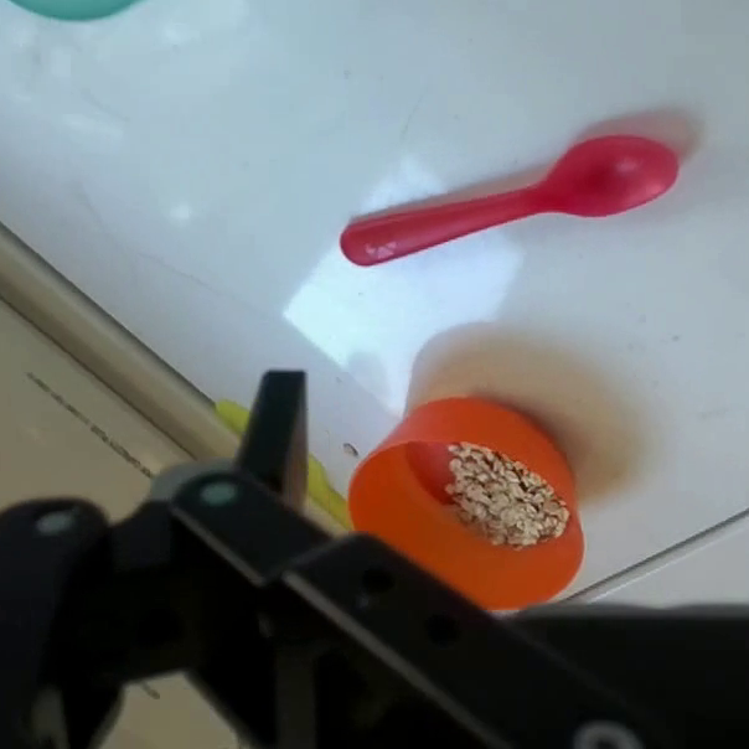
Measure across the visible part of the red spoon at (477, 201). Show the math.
Real size ≈ 15.4 cm
Edge pixels: (344, 230), (677, 160)
Size in pixels = √((677 − 344)² + (230 − 160)²) = 340 px
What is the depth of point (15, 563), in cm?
10.0
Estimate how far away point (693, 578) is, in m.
0.48
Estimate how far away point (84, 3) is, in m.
0.25
